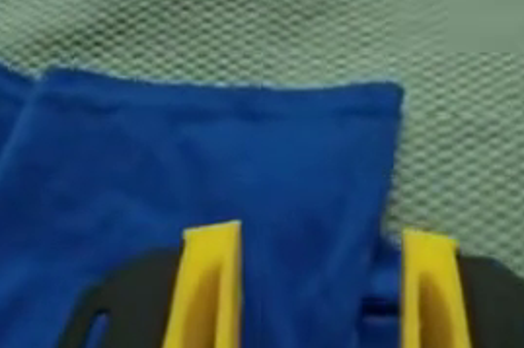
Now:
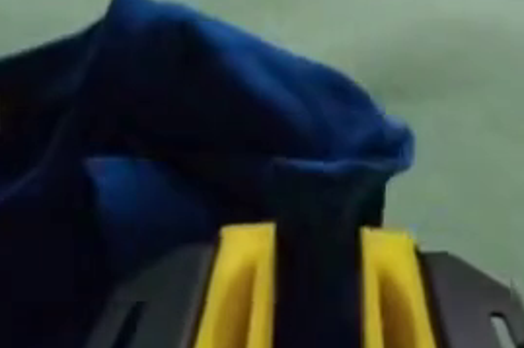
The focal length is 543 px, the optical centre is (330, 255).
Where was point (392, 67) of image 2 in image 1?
out of view
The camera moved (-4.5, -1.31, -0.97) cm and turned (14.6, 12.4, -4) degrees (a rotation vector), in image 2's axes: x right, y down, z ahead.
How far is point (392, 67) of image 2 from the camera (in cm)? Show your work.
In image 1: out of view, so can't triangulate
Depth ≈ 45.4 cm
